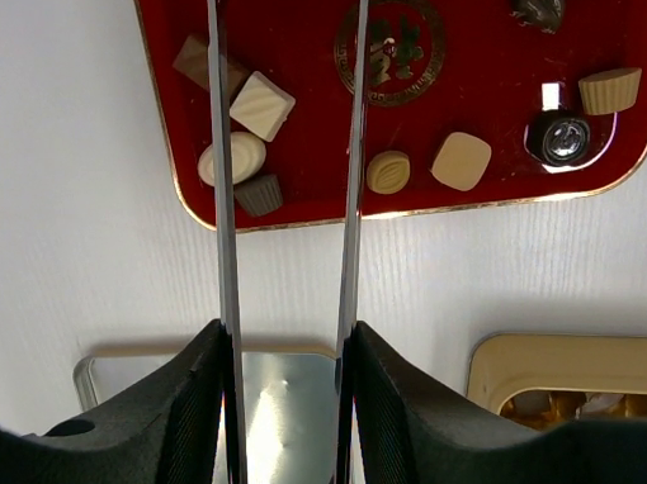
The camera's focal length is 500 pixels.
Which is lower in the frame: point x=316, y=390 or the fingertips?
point x=316, y=390

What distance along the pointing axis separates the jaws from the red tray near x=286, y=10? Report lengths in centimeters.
~17.7 centimeters

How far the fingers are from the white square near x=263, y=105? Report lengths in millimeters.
~145 millimeters

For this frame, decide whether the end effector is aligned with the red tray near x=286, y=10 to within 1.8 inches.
yep

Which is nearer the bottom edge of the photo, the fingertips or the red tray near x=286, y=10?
the fingertips

